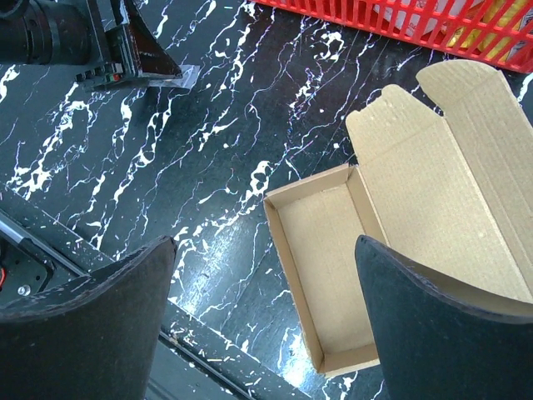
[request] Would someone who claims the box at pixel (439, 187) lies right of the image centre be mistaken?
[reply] No.
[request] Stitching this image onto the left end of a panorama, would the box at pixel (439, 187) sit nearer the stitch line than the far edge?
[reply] Yes.
